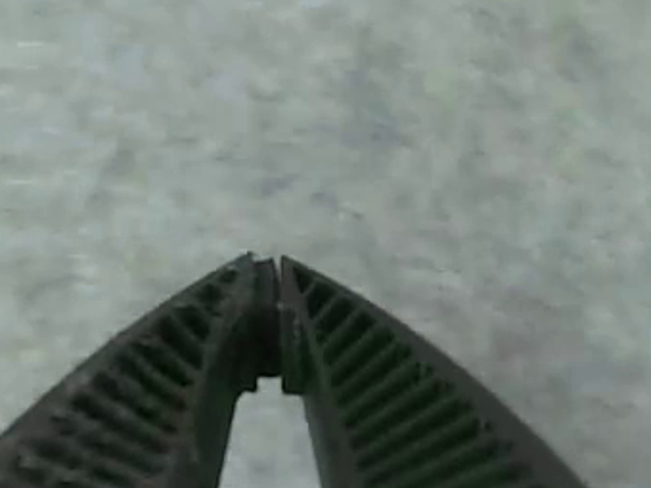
[INFO] sensor-to-spot at (182,316) distance: 0.120 m
[INFO] viewer distance to the spot at (313,159): 0.184 m
[INFO] the spot at (255,437) depth value: 0.174 m
[INFO] the spot at (182,316) → the spot at (48,439) length: 0.029 m
[INFO] line length the spot at (188,129) to the spot at (320,420): 0.093 m
[INFO] the spot at (313,159)–the spot at (276,362) distance: 0.061 m
[INFO] more remote of the spot at (188,129) and the spot at (48,439): the spot at (188,129)
